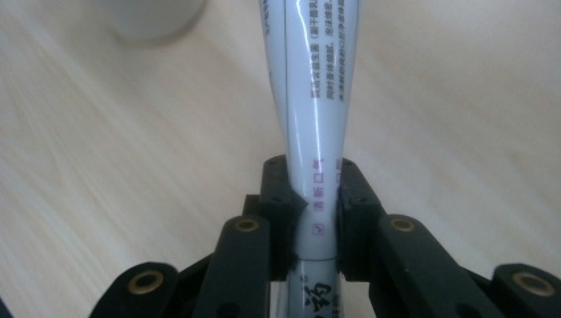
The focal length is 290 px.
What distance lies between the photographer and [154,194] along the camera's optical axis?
0.167 meters

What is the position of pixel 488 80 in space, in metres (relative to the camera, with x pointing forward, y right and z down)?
(0.163, 0.120, -0.045)

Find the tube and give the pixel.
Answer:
(316, 100)

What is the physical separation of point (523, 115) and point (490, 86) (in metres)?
0.023

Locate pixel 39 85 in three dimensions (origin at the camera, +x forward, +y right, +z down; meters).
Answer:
(0.189, -0.159, -0.048)

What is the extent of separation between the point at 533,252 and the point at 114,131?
242 millimetres

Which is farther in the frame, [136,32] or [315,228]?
[136,32]

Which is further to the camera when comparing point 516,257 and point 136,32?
point 136,32

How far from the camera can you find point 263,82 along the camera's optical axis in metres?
0.175

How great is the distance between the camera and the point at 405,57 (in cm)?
17.0

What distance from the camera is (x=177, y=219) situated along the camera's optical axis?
0.535ft

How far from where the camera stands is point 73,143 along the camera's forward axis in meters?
0.178

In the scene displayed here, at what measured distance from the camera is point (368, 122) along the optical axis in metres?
0.165

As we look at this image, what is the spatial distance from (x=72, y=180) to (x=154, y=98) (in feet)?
0.230

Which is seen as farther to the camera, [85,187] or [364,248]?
[85,187]

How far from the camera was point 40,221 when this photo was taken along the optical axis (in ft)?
0.559

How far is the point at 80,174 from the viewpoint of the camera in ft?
0.570

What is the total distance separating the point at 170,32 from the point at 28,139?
0.113 m
